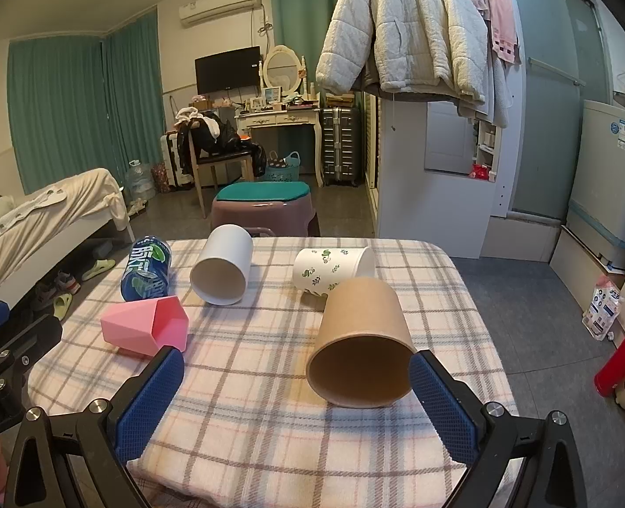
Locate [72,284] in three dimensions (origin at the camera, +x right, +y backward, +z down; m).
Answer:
(-1.413, -1.125, 0.157)

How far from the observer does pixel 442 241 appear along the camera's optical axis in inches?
50.56

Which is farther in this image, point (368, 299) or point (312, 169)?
point (312, 169)

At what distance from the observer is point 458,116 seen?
1105mm

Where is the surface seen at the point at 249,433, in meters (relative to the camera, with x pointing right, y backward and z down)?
(-0.050, -0.180, 0.145)

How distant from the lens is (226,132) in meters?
1.736

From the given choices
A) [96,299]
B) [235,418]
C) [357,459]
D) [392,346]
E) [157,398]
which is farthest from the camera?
[96,299]

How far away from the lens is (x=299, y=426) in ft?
0.614

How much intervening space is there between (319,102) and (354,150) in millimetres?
557

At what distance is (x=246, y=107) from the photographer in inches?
90.32

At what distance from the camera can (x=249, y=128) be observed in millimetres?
2216

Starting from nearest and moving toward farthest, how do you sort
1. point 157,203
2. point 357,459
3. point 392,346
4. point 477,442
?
point 477,442 → point 357,459 → point 392,346 → point 157,203

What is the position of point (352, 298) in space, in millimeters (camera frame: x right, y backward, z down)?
(31, -211, 35)

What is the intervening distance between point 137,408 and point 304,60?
9.063ft

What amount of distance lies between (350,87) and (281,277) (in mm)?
792

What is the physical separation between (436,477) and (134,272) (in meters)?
0.374

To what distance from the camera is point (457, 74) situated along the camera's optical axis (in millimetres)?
681

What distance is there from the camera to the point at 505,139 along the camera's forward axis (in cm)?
98.0

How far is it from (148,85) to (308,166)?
2.299 meters

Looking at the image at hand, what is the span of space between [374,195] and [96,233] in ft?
6.750

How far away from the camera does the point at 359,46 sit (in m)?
0.740

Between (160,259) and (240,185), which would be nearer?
(160,259)

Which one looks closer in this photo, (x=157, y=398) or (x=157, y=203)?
(x=157, y=398)
